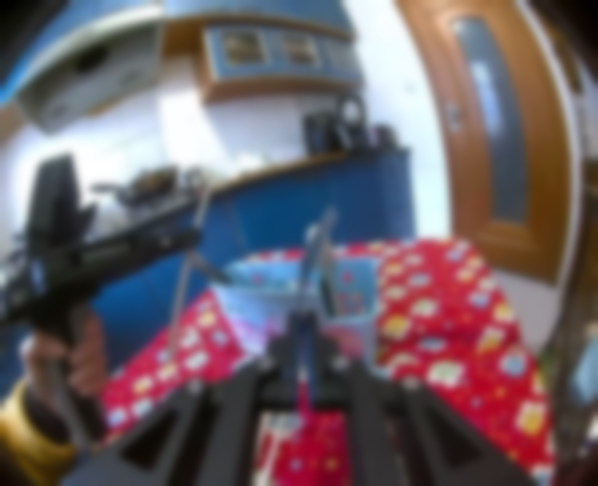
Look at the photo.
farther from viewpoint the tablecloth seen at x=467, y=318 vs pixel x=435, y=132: pixel x=435, y=132
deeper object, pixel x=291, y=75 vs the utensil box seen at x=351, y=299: pixel x=291, y=75
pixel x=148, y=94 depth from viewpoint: 814 mm
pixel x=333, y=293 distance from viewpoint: 262 mm
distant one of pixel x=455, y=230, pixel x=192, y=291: pixel x=455, y=230
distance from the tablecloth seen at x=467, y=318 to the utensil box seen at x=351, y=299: 161 mm
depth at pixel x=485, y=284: 271 mm
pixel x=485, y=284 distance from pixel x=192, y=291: 842 mm
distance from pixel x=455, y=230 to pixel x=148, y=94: 2058 mm
